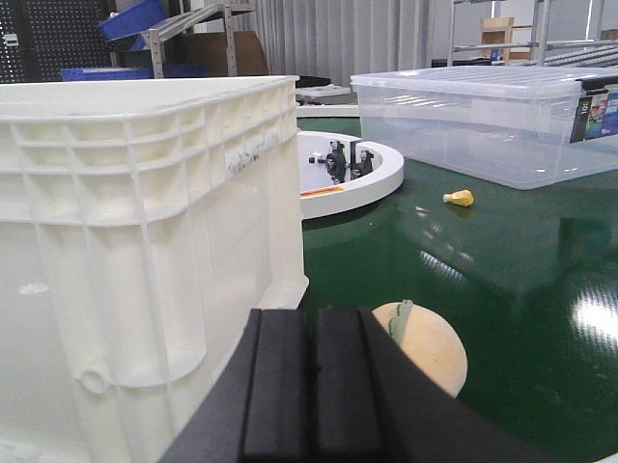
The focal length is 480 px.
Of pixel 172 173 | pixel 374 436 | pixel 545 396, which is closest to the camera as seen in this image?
pixel 374 436

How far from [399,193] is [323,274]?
33.3cm

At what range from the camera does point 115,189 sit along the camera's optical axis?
0.22 m

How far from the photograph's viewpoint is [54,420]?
0.28 meters

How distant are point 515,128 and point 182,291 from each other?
692 mm

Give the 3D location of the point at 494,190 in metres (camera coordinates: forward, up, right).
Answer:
(0.826, 0.044, 0.320)

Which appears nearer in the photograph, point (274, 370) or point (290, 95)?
point (274, 370)

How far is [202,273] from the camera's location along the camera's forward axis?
29.1 cm

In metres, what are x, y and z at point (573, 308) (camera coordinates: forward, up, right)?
(0.460, -0.088, 0.252)

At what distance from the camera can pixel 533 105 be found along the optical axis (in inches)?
29.63

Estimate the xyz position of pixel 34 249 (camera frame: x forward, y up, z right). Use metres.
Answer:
(0.247, -0.017, -0.140)

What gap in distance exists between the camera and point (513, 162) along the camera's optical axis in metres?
0.81

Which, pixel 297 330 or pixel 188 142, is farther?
pixel 188 142

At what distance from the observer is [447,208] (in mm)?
750

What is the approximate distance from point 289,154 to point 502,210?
420 mm

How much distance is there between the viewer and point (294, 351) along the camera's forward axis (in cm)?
9.5

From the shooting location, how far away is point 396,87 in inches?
41.52

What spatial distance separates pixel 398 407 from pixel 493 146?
0.84 m

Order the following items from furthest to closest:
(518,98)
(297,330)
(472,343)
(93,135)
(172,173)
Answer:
1. (518,98)
2. (472,343)
3. (172,173)
4. (93,135)
5. (297,330)

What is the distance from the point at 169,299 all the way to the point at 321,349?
0.18 metres

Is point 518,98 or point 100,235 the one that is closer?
point 100,235

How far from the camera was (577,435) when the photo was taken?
313 millimetres

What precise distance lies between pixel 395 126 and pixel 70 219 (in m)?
0.95
